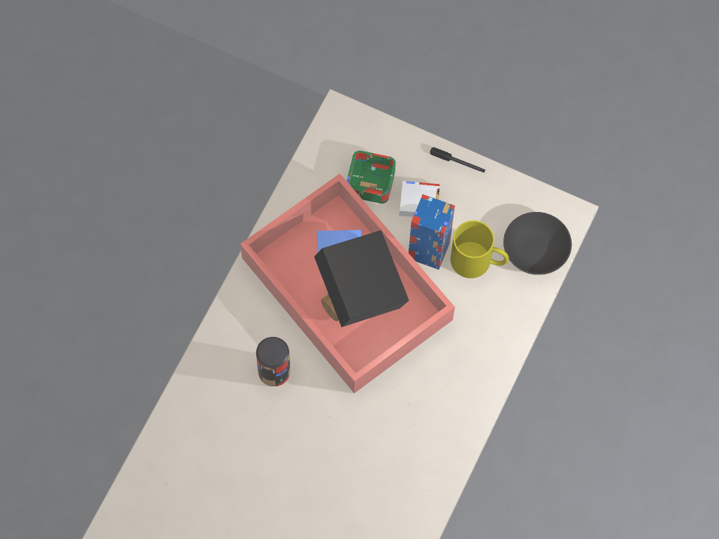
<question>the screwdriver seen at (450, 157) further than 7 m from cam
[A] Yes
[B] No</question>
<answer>[B]</answer>
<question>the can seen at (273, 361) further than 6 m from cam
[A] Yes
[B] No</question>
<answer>[B]</answer>
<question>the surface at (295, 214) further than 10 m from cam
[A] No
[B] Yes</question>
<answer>[A]</answer>
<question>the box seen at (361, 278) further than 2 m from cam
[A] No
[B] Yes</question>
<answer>[B]</answer>
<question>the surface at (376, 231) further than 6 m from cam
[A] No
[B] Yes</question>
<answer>[A]</answer>
